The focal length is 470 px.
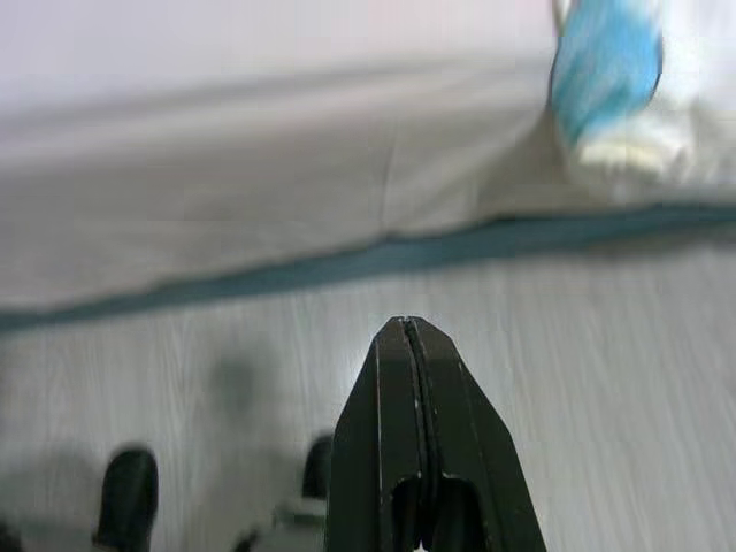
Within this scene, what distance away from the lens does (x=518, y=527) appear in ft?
0.206

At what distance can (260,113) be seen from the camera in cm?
30.1

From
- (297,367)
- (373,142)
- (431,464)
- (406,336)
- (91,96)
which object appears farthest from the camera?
(297,367)

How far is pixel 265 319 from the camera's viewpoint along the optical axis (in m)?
0.679

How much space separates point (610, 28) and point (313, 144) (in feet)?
0.654

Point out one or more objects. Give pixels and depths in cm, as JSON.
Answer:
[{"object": "quilt", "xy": [610, 86], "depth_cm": 28.9}]

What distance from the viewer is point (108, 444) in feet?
2.059

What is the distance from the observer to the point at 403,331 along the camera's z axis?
0.095 metres

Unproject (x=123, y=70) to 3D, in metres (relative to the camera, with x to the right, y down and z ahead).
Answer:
(-0.156, -0.127, 0.288)

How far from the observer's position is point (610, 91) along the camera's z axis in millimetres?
290

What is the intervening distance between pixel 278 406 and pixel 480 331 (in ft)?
1.014

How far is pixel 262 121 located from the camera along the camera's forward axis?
30.3 cm

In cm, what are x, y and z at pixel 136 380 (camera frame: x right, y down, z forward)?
(-33.4, 14.9, 65.1)

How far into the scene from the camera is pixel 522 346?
0.693m

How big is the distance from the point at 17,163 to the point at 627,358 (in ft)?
2.518

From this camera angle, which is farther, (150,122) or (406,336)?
(150,122)

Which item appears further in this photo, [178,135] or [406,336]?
[178,135]

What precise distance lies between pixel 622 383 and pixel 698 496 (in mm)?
181
